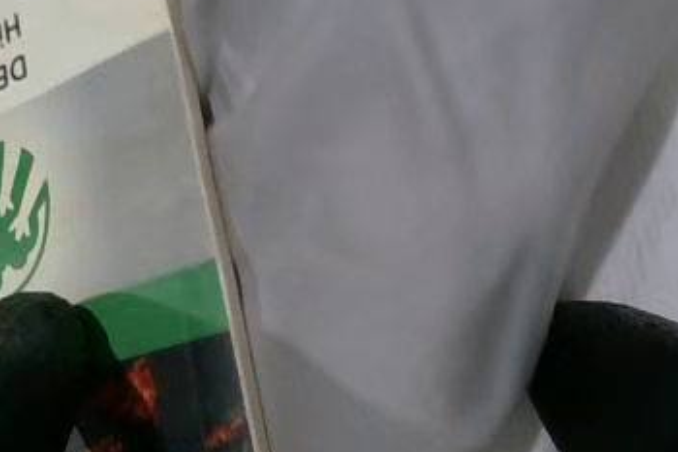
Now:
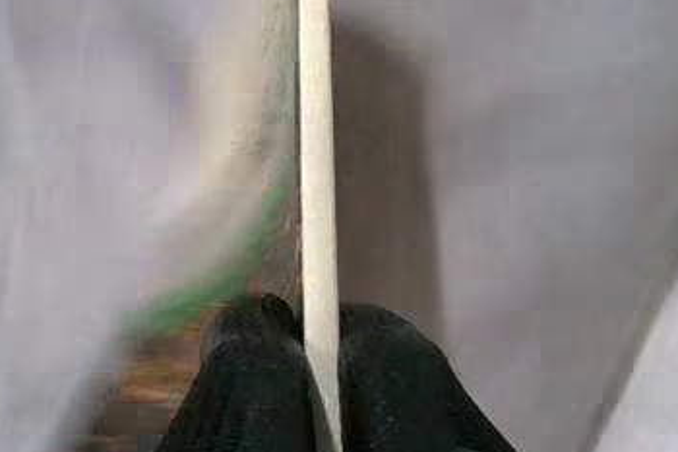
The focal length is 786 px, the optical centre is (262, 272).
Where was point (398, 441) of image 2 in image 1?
on the gripper
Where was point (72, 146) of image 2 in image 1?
out of view
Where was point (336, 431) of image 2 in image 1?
moved
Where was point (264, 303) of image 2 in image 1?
on the gripper
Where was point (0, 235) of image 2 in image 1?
out of view
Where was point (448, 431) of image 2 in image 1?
on the gripper
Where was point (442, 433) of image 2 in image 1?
on the gripper
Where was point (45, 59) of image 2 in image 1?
out of view
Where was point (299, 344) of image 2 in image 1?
on the gripper
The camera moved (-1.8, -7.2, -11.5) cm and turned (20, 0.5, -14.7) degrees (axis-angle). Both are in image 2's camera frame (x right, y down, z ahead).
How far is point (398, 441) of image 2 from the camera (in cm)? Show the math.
Same point in image 1: it moves with the camera, so can't triangulate
Estimated depth ≈ 6.6 cm
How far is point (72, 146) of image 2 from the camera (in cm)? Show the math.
Same point in image 1: out of view, so can't triangulate
Estimated depth ≈ 34.2 cm
